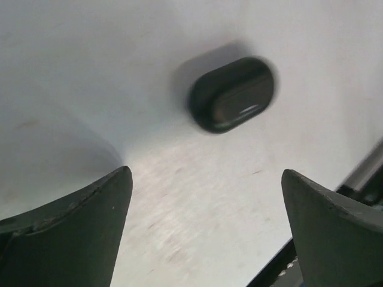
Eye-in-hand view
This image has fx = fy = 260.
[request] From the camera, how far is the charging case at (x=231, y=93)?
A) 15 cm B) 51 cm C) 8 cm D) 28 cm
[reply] A) 15 cm
